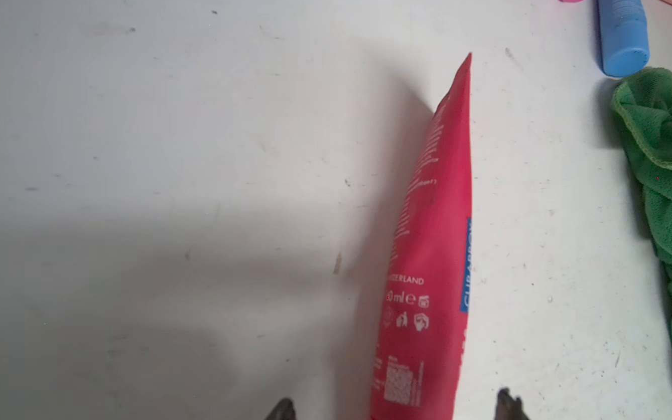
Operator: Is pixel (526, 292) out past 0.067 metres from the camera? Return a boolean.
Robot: True
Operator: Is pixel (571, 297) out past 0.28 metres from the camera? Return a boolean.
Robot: False
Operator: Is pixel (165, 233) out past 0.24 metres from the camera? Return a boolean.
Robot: False
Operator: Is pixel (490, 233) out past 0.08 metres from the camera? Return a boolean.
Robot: True
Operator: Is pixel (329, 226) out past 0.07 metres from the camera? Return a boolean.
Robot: True
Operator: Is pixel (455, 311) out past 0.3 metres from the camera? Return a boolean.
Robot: False
